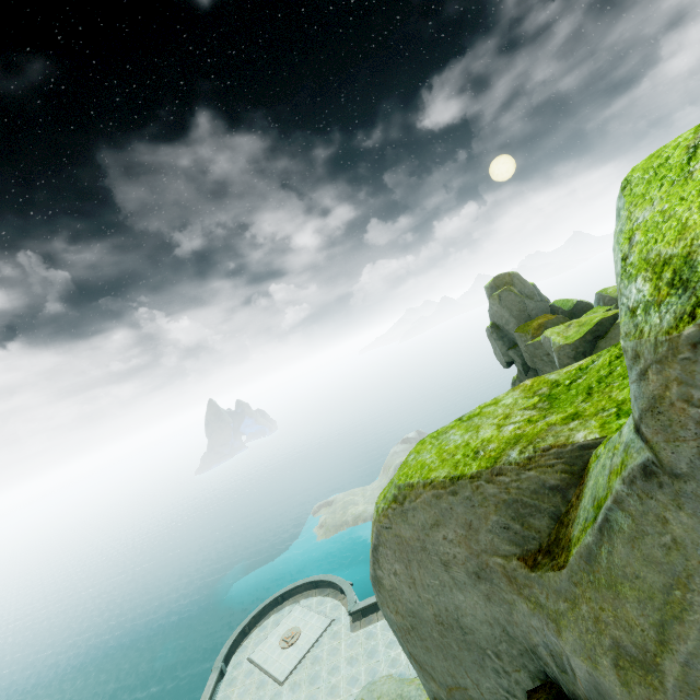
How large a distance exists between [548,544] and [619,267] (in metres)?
1.35

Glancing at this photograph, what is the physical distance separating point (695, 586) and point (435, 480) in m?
1.27

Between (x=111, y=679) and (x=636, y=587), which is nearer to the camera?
(x=636, y=587)

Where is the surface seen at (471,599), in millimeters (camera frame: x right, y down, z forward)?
(747, 1531, 2145)

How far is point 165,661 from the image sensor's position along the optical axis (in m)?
57.9

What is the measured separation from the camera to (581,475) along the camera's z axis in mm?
1664

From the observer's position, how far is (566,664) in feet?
5.37

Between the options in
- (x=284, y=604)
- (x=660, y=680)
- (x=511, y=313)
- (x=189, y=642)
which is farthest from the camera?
(x=189, y=642)

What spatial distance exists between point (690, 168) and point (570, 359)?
674 inches

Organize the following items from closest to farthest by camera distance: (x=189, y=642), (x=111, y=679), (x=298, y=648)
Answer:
1. (x=298, y=648)
2. (x=189, y=642)
3. (x=111, y=679)

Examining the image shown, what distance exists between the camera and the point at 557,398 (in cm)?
233

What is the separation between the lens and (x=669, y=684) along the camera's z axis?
116 cm

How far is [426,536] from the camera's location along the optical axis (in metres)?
2.30

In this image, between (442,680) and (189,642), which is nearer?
(442,680)

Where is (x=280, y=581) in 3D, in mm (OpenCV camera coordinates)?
(-12402, 41309, 62500)

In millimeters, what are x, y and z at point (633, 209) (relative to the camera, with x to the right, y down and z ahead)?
(1330, -659, 1641)

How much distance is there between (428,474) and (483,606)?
0.80 metres

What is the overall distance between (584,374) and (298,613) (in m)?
38.6

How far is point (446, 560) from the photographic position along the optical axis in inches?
87.2

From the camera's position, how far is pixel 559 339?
54.7 ft

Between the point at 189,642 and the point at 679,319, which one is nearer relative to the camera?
the point at 679,319

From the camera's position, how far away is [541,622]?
68.2 inches

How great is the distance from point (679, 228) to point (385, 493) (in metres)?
2.33
